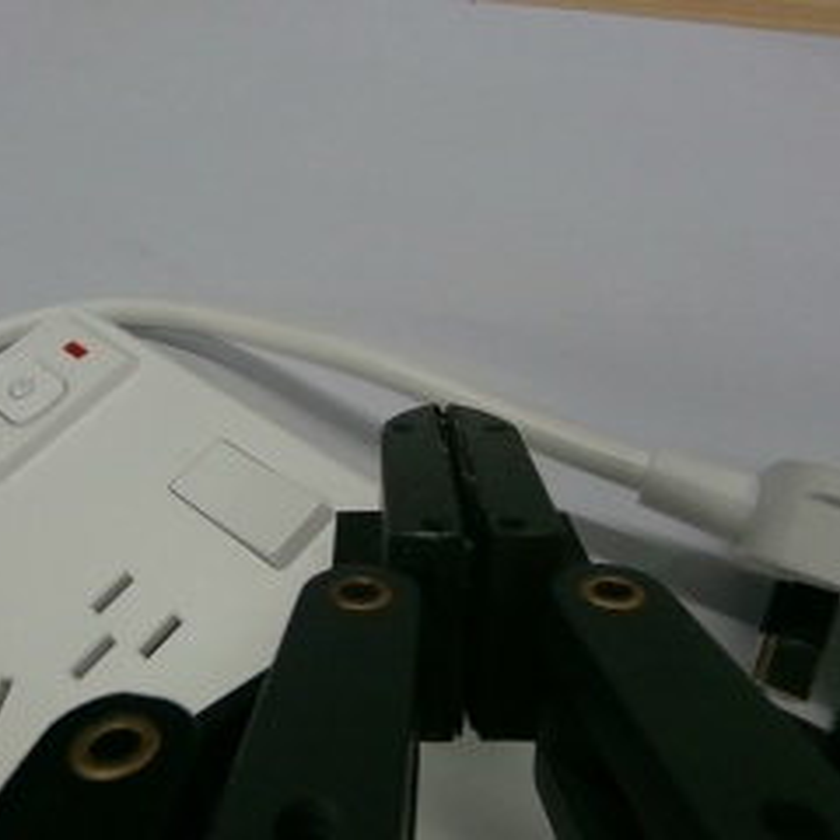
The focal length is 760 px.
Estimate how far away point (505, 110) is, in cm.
25.0
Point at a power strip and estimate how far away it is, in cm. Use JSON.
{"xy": [61, 551], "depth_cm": 13.1}
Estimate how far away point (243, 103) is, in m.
0.28
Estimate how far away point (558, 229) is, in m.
0.21
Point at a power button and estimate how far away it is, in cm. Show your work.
Position in the image: (19, 390)
Edge pixels: (0, 413), (44, 368)
Size in pixels = sqrt((44 - 0)**2 + (413 - 368)**2) = 63 px
True size ~ 1.3 cm
Distance from the camera = focal length * true size / size in pixels = 760 * 1.3 / 63 = 15.7 cm
